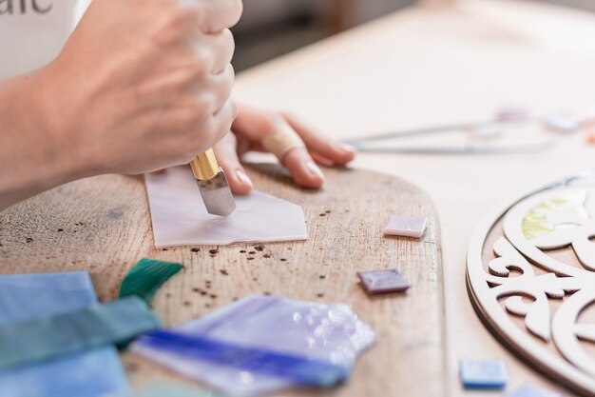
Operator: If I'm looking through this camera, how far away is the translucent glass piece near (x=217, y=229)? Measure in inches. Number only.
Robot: 22.2
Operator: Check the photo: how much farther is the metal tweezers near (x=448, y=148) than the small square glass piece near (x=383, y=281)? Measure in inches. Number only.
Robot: 7.8
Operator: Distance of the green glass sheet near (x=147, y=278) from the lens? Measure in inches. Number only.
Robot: 20.3
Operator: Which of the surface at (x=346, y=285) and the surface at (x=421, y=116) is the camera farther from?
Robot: surface at (x=421, y=116)
